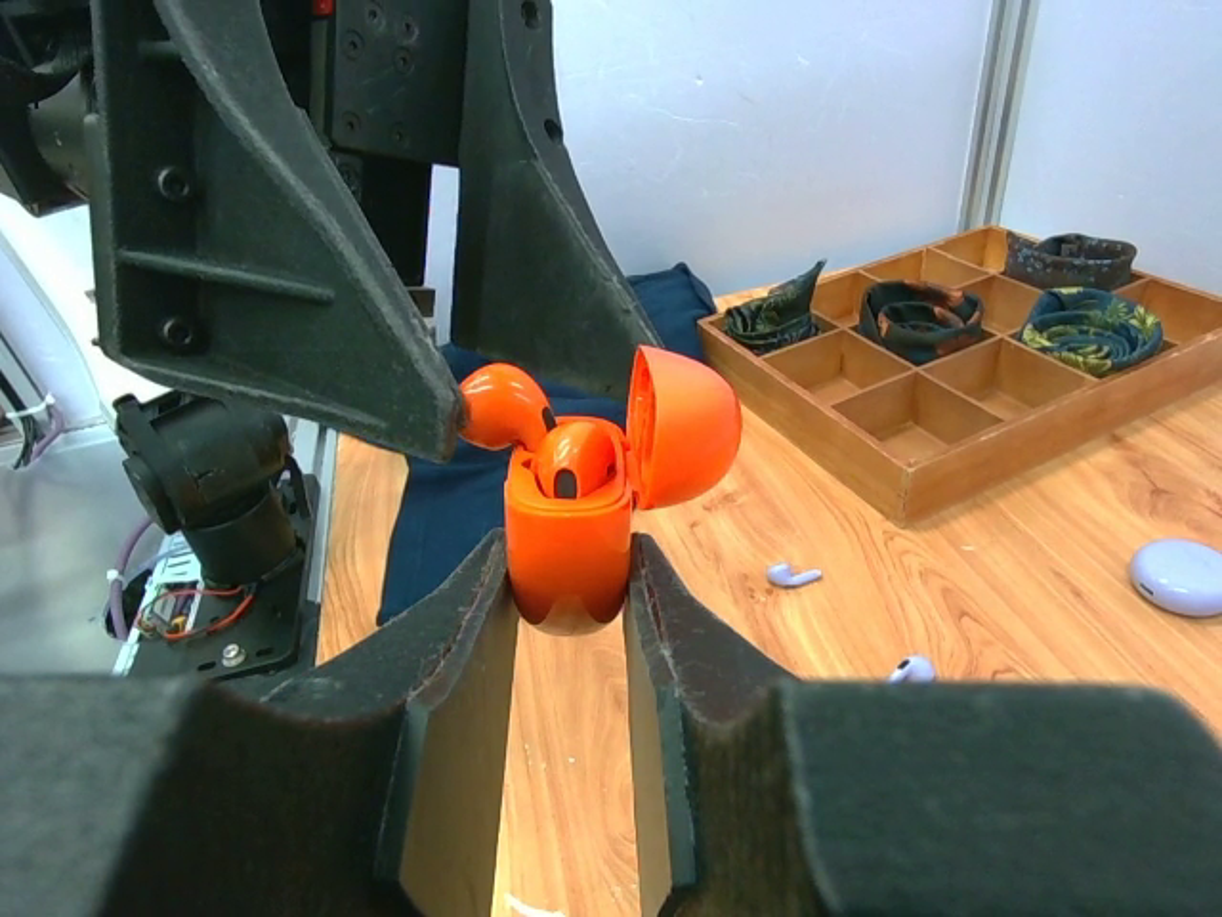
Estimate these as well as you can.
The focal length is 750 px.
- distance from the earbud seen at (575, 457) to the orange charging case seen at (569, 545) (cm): 1.3
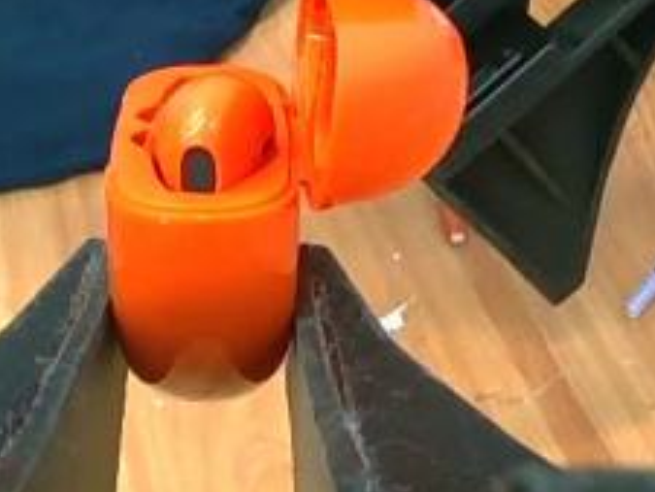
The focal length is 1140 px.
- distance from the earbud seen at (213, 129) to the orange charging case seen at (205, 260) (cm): 1.3
